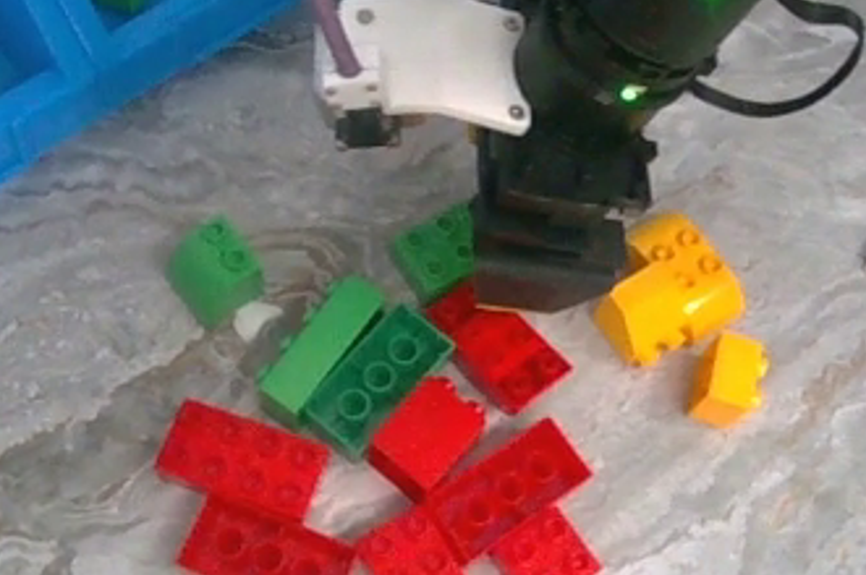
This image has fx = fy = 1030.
which direction does the small green brick at [215, 278] need to be dragged to reach the green plastic brick at [357, 398], right or left? Right.
Does the width of the green plastic brick at [357, 398] exceed 5.2cm? No.
For the green plastic brick at [357, 398] to reach the small green brick at [215, 278], which vertical direction in the image does it need to move? Up.
